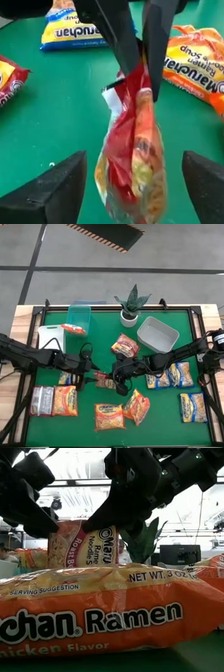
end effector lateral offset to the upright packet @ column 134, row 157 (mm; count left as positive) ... 2
